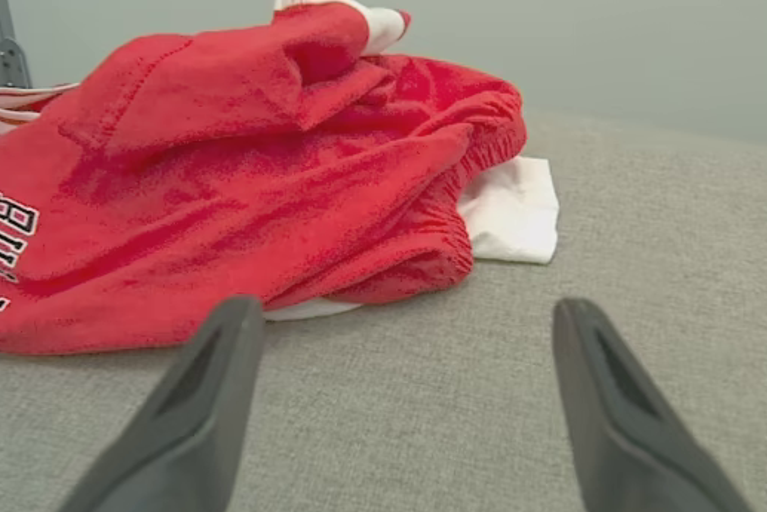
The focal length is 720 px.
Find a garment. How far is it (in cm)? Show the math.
Location: (255, 159)
Endpoints: (116, 50), (172, 342)
Size in pixels = sqrt((172 - 116)^2 + (342 - 50)^2) = 297 px
True size ≈ 10.0 cm
Distance from the camera = focal length * true size / size in pixels = 720 * 10.0 / 297 = 24.2 cm
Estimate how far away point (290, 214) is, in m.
0.25
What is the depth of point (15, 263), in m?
0.25
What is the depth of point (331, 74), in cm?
27.0
